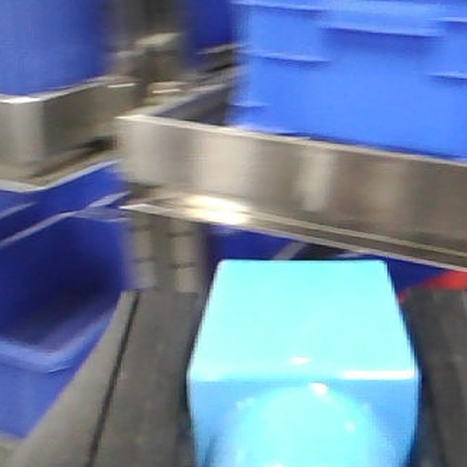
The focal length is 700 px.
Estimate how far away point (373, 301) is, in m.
0.108
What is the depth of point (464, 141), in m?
0.637
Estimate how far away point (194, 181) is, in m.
0.736
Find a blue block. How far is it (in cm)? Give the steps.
Position in the image: (303, 376)
Opposite edges: (188, 387), (417, 387)
Size in the image = 417 - 188 = 229 px
Actual size: about 2.9 cm
Distance = focal length * actual size / size in the image = 700 * 2.9 / 229 = 8.9 cm
